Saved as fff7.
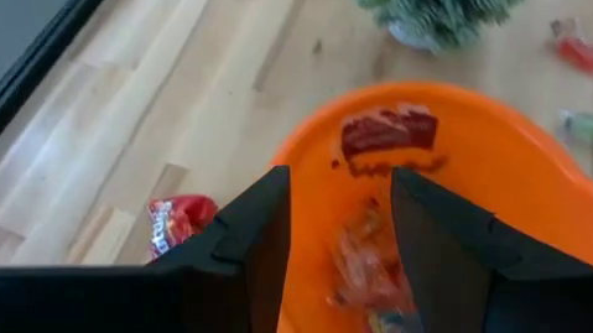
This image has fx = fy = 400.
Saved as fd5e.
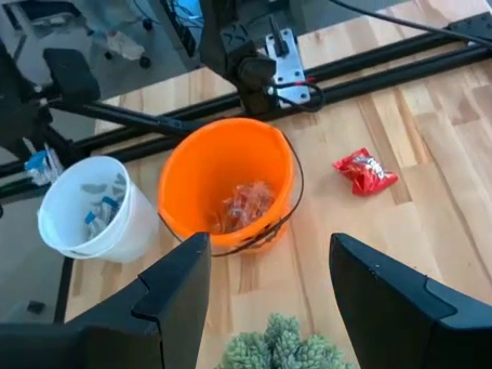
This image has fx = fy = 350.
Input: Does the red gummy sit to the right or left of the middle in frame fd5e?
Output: right
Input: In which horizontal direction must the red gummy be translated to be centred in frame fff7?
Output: left
